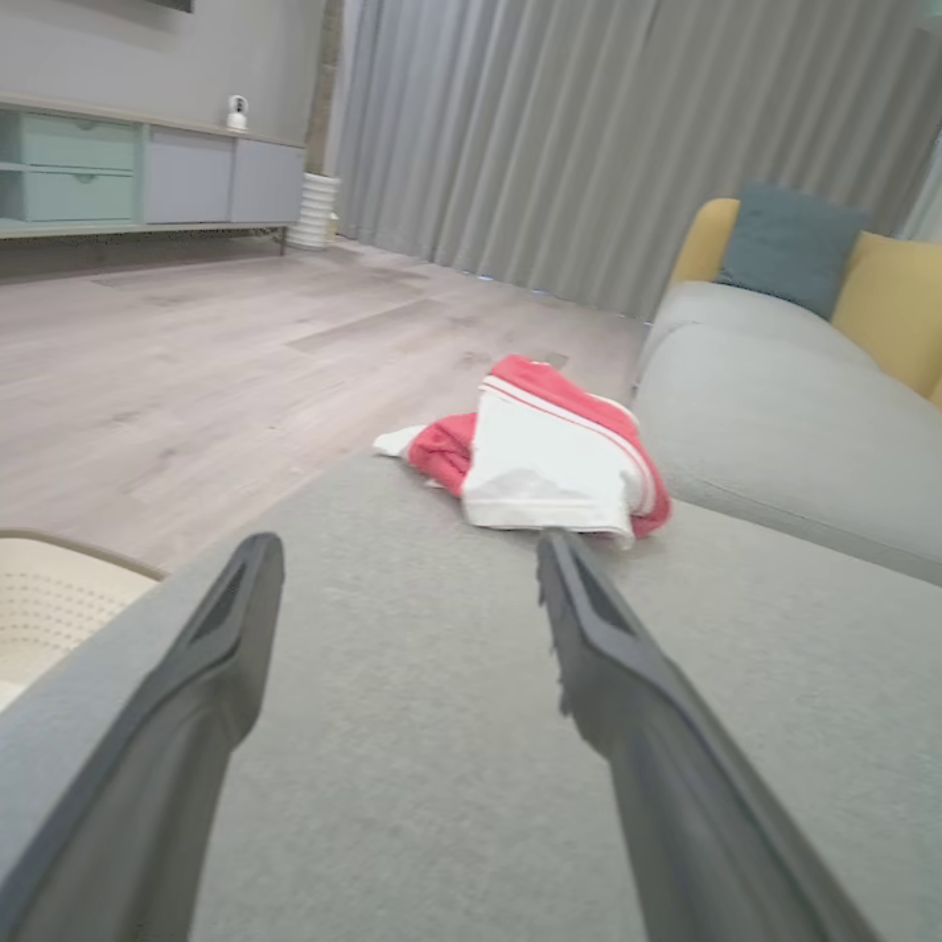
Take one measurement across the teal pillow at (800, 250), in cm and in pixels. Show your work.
True size ≈ 43.7 cm
Edges: (733, 228), (845, 266)
Apparent size = sqrt((845 - 733)^2 + (266 - 228)^2) = 118 px
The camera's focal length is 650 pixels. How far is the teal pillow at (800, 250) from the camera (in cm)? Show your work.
Distance from the camera = focal length * true size / apparent size = 650 * 43.7 / 118 = 240.7 cm
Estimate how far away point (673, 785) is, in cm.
6.5
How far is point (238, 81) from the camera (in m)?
2.863
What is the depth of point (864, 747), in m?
0.292
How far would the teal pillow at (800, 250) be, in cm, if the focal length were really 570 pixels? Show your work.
Distance from the camera = focal length * true size / apparent size = 570 * 43.7 / 118 = 211.1 cm
